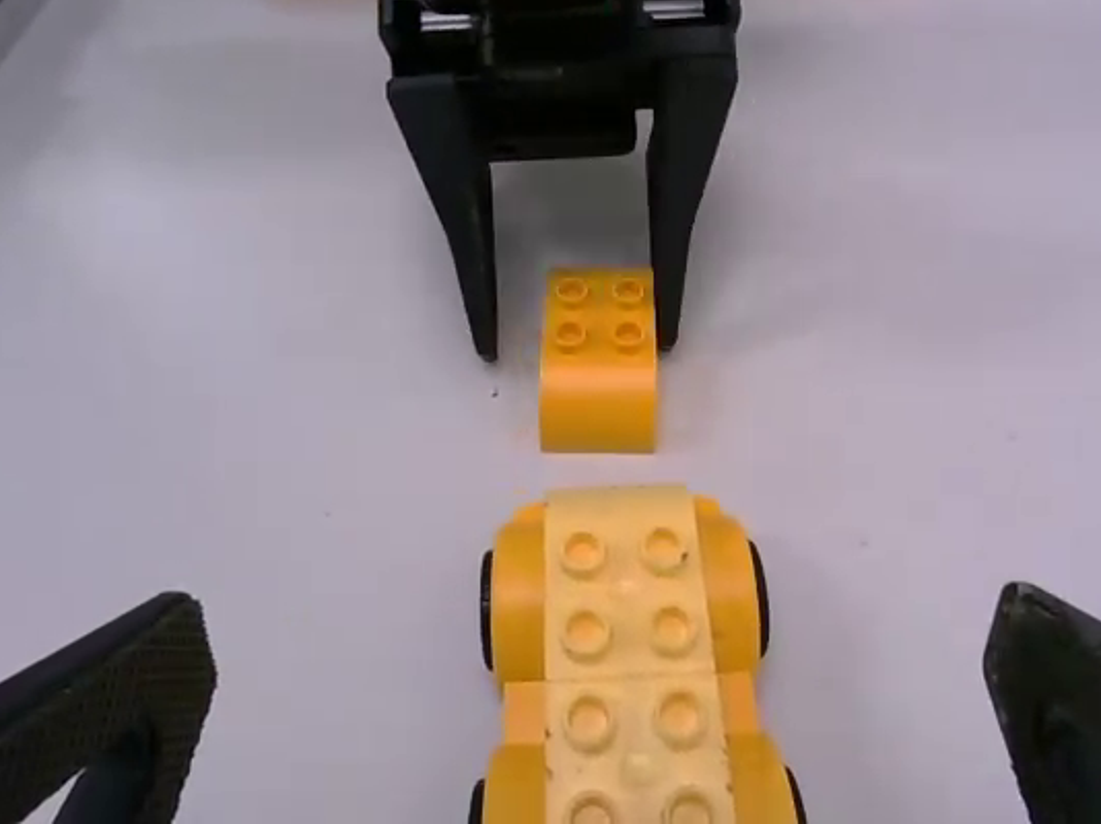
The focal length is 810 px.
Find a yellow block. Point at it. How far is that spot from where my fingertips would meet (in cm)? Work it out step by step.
Where the fingertips would meet: pixel (595, 635), depth ≈ 9.5 cm
Yellow block: pixel (598, 334), depth ≈ 22.2 cm
Forward = object depth - fingertip depth = 22.2 - 9.5 = 12.7 cm
Right of the fingertips ≈ 0.2 cm
Down from the fingertips ≈ -3.6 cm
Total distance = √(forward² + right² + down²) = √(12.7² + 0.2² + (-3.6)²) = 13.2 cm
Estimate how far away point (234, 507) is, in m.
0.213
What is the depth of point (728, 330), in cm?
24.9
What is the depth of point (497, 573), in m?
0.165
